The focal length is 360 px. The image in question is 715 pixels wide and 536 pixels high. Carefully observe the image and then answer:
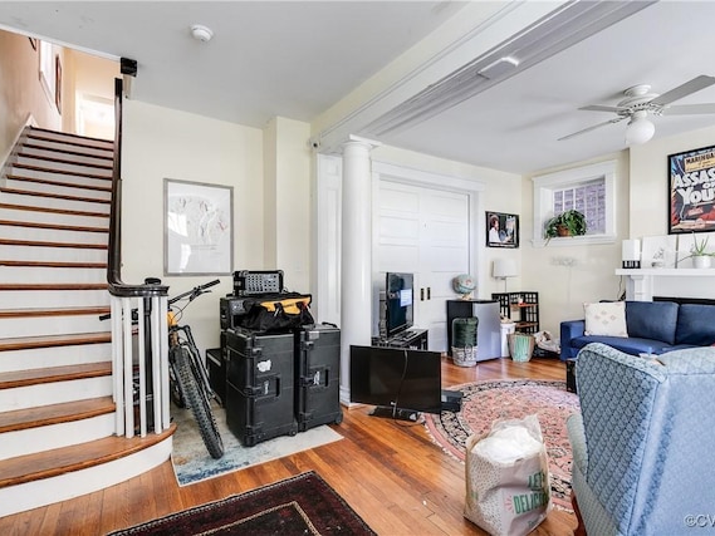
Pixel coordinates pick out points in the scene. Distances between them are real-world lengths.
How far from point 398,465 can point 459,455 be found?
0.42 meters

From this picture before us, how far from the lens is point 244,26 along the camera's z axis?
2.33m

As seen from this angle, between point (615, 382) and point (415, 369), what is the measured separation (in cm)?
184

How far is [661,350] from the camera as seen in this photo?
11.3 feet

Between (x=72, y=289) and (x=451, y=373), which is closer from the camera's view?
(x=72, y=289)

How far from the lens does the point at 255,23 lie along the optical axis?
7.53ft

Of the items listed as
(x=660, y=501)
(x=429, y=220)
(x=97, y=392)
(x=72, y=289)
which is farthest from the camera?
(x=429, y=220)

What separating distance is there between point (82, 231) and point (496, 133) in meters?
4.37

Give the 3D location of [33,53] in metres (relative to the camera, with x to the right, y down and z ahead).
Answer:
(-3.78, -2.50, 4.24)

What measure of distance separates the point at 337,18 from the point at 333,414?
9.05 feet

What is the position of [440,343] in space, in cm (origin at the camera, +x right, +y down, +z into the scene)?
(119, 108, 517)

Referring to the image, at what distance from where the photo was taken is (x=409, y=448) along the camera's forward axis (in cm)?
244

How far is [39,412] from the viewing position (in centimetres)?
212

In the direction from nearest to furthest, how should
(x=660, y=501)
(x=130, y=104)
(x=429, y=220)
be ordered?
1. (x=660, y=501)
2. (x=130, y=104)
3. (x=429, y=220)

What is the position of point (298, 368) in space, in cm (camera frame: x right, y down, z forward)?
(-44, 75, 268)

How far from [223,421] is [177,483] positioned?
0.88 m

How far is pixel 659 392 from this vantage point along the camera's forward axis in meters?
0.98

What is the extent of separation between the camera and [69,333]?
8.82 ft

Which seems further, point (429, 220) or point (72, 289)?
point (429, 220)

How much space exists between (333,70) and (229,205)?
1.77 meters

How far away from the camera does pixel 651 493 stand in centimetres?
105

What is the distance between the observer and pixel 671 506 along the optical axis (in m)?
1.06

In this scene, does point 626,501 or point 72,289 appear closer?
point 626,501
